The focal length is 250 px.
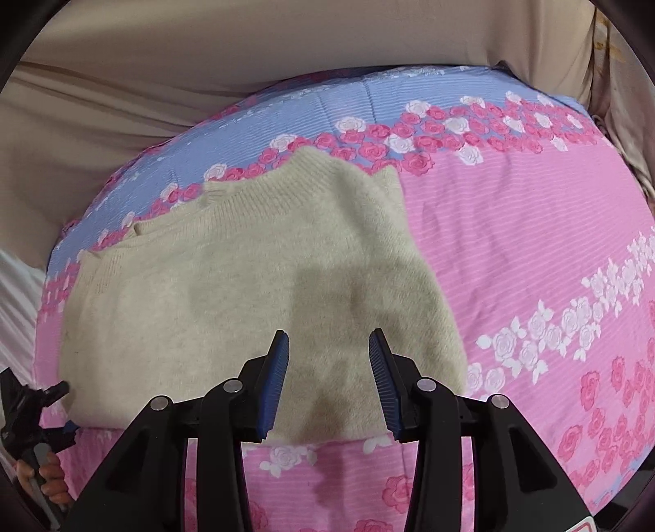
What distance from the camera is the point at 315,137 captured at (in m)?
0.28

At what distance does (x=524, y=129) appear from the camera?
0.23 metres

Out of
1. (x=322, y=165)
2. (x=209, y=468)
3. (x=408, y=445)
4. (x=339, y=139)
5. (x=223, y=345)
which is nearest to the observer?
(x=209, y=468)

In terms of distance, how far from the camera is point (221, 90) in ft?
1.15

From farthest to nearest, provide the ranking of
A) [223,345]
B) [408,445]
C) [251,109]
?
[251,109], [223,345], [408,445]

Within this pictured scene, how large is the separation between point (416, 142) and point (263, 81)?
314 millimetres

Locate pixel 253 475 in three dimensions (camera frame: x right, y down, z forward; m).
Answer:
(-0.061, 0.161, 0.147)

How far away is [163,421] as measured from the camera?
0.05 meters

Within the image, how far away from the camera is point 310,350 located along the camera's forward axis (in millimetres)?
169

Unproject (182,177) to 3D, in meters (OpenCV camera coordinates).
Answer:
(-0.219, -0.143, 0.311)

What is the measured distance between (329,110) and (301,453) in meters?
0.39

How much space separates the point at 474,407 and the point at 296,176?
0.24 metres

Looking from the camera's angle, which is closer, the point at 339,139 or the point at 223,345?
the point at 223,345

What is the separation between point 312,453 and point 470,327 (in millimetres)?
149

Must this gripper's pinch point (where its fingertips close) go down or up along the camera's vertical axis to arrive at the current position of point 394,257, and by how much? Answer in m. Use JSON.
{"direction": "up", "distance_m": 0.048}

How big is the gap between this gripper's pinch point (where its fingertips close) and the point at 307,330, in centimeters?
5.0

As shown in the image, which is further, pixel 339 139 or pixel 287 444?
pixel 339 139

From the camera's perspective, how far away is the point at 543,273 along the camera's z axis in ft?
0.54

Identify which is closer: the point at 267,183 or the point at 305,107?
the point at 267,183

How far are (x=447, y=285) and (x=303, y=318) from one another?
0.369ft

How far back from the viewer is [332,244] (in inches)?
7.76

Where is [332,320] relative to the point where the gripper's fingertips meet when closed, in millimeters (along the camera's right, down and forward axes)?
(1, -4, 44)

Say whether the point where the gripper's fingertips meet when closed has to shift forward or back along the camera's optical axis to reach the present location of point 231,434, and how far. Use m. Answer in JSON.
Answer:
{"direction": "back", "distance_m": 0.077}

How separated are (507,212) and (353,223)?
152 mm

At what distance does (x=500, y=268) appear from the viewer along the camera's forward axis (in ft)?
0.58

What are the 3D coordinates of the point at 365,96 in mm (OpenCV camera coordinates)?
(51, -254, 296)

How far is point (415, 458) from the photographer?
0.443 feet
